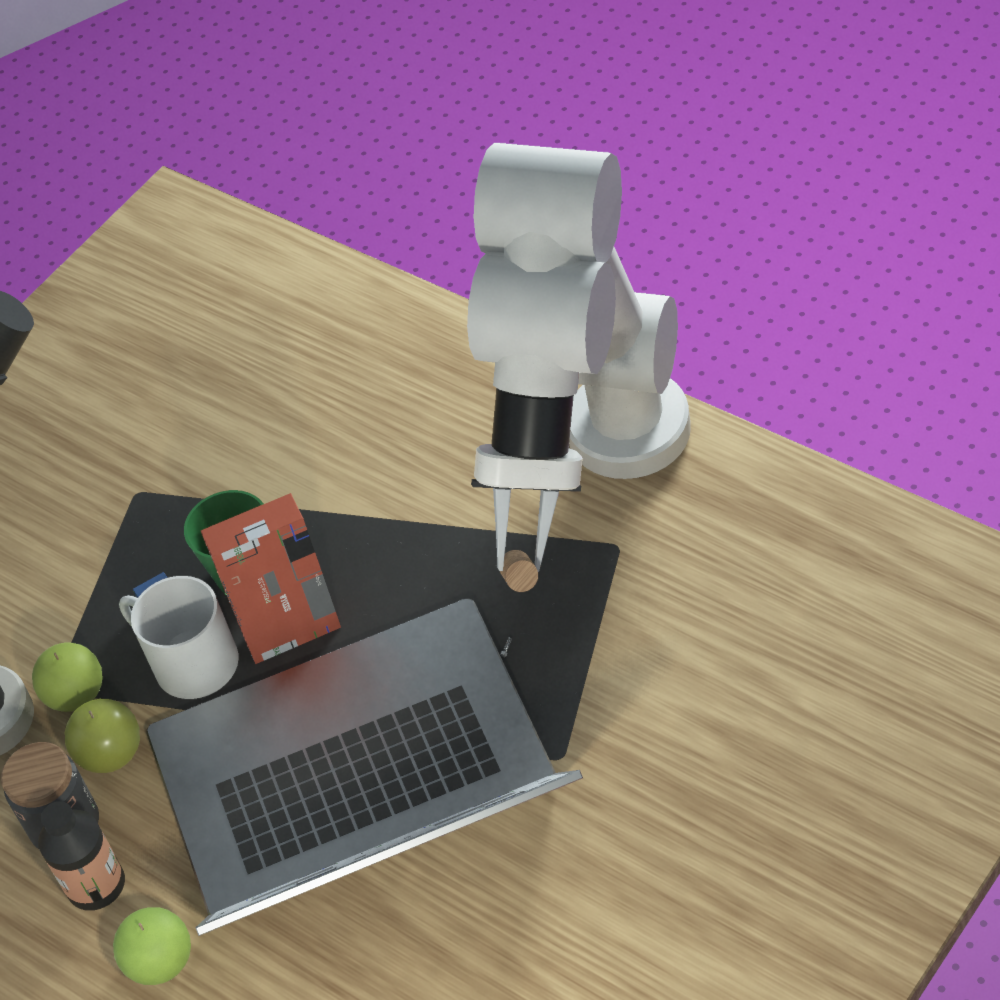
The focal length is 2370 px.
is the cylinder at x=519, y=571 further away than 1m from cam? yes
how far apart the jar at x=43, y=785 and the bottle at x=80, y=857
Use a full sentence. The segment joining the jar at x=43, y=785 and the bottle at x=80, y=857 has a length of 0.09m.
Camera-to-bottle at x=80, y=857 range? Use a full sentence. The bottle at x=80, y=857 appears at a camera distance of 2.22m.
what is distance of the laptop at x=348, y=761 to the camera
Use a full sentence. The camera sees the laptop at x=348, y=761 at a depth of 2.33m.
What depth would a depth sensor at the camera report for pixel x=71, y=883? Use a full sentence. The distance from the camera to pixel x=71, y=883 is 2.25m.
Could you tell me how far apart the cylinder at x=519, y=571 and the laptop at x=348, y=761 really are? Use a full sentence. The real-world distance between the cylinder at x=519, y=571 and the laptop at x=348, y=761 is approximately 0.29m.
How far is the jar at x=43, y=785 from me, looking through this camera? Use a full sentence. The distance from the camera to the jar at x=43, y=785 is 2.26m.
